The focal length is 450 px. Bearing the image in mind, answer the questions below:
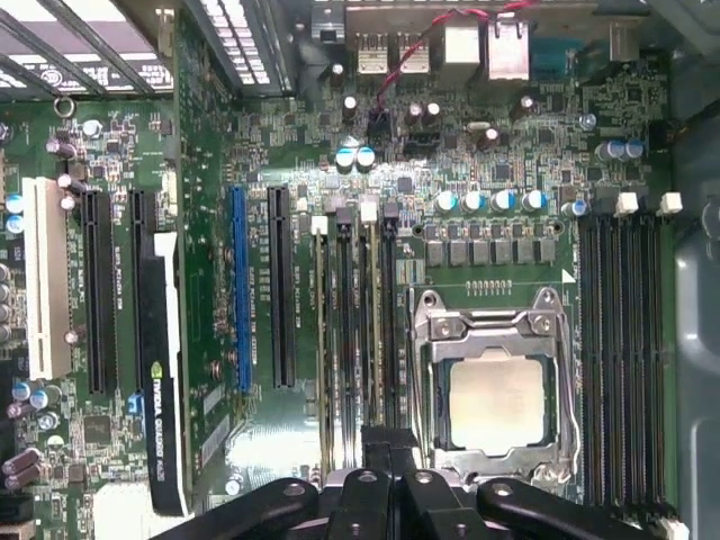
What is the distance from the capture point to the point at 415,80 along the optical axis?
0.20 metres

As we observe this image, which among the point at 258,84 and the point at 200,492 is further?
the point at 258,84

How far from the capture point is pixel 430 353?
0.20m

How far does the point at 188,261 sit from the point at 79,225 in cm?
9.9

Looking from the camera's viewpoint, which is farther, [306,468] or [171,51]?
[306,468]

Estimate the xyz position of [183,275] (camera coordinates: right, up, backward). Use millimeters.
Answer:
(-52, 0, -134)

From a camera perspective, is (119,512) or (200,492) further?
(119,512)

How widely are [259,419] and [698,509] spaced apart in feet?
0.68

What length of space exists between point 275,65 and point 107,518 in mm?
204

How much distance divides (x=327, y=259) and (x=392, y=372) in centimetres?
6.0

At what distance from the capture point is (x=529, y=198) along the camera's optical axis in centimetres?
20.0

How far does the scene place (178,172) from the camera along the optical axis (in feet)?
0.43

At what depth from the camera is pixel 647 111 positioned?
21.1cm

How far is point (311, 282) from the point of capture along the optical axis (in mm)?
204

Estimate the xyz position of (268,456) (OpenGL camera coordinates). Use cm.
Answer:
(-4.1, -8.3, -20.5)

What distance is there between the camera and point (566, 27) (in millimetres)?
186

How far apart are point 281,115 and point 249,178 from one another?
0.03 meters

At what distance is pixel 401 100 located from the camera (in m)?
0.20

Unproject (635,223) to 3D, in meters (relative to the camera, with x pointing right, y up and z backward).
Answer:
(0.128, 0.025, -0.203)

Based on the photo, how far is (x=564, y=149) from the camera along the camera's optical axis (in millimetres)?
209

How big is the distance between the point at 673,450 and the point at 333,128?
8.70 inches
